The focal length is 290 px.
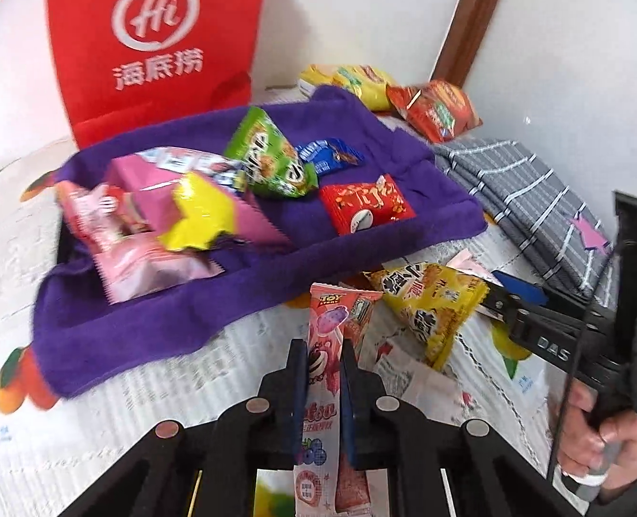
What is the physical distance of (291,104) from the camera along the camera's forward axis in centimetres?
29.9

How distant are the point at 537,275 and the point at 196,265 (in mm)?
322

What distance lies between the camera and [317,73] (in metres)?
0.366

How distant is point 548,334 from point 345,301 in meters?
0.115

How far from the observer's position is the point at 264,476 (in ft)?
0.393

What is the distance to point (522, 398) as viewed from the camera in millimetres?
162

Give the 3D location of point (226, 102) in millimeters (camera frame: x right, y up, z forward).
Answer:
(-109, 188, 304)

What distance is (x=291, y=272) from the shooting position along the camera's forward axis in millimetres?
165

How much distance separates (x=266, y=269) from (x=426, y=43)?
0.616 m

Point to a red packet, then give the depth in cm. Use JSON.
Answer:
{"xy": [364, 205], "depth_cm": 22.3}

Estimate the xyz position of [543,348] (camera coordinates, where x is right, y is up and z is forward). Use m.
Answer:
(0.123, -0.048, 0.120)

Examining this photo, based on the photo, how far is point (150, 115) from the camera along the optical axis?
26.0 cm

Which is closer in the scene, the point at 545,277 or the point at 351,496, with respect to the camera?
the point at 351,496

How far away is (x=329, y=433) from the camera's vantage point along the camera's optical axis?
0.316 ft

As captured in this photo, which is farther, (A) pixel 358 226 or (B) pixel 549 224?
(B) pixel 549 224

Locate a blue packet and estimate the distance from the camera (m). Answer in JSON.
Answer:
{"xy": [329, 154], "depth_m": 0.269}

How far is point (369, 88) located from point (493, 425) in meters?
0.425

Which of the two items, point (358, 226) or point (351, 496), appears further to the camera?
point (358, 226)

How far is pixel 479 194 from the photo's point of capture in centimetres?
29.4

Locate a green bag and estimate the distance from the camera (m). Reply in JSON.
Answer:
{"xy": [270, 162], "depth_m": 0.210}

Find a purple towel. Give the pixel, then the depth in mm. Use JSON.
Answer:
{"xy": [239, 286], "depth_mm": 150}
